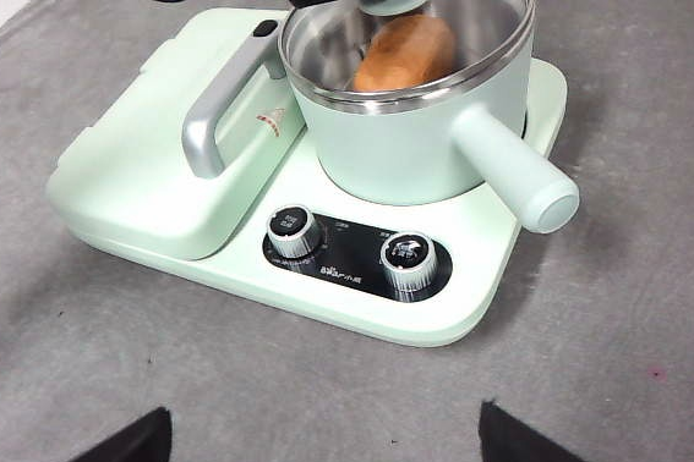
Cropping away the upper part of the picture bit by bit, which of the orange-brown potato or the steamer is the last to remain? the steamer
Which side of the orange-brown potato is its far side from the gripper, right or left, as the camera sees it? right
